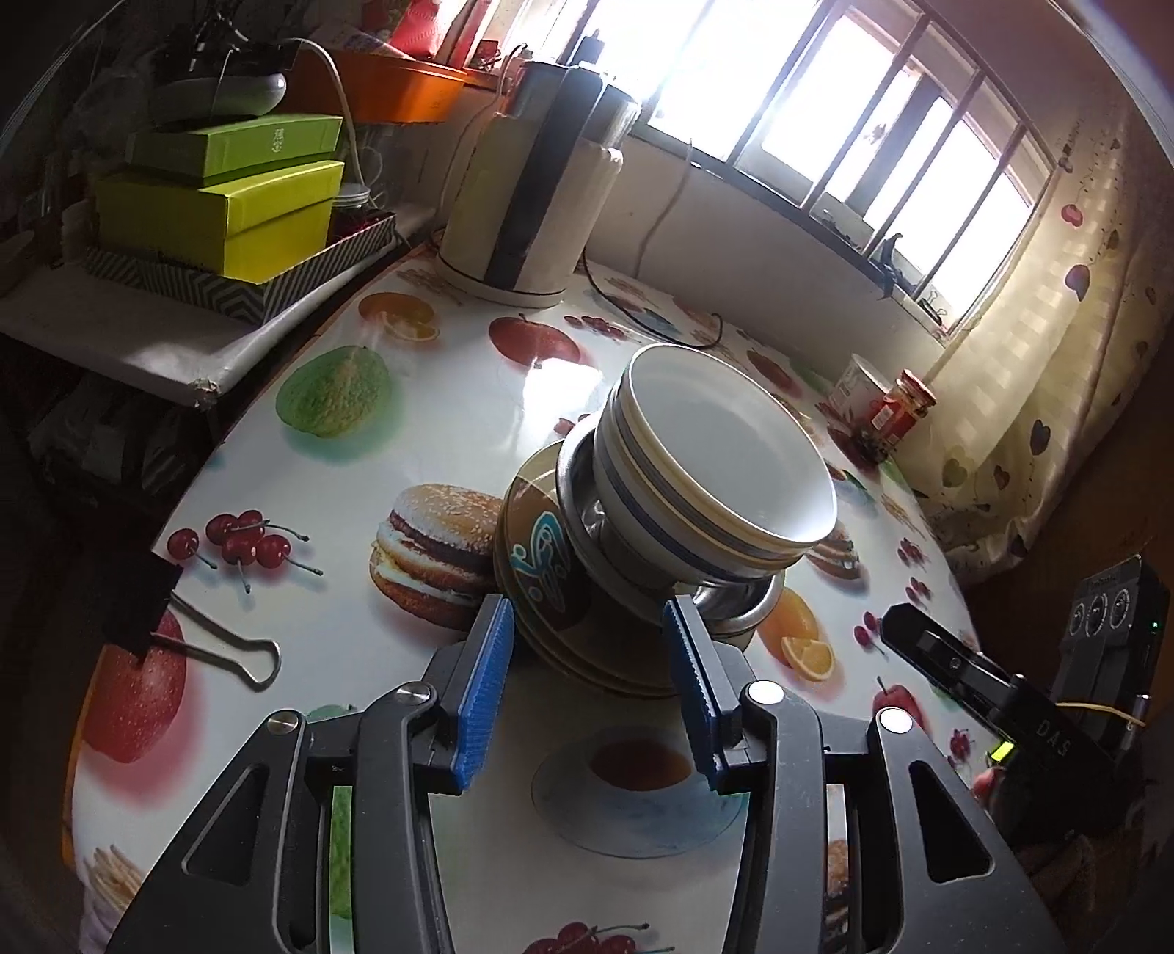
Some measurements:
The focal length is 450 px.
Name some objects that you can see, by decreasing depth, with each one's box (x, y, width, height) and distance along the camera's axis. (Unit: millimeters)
1. white cup: [828, 354, 63, 72]; 562 mm
2. glass jar: [327, 182, 51, 62]; 352 mm
3. electric kettle: [437, 62, 203, 245]; 263 mm
4. white striped bowl: [600, 345, 236, 221]; 200 mm
5. stainless steel bowl: [555, 412, 229, 225]; 186 mm
6. brown plate: [498, 443, 177, 254]; 184 mm
7. brown plate: [493, 519, 173, 180]; 182 mm
8. white striped bowl: [593, 407, 210, 178]; 156 mm

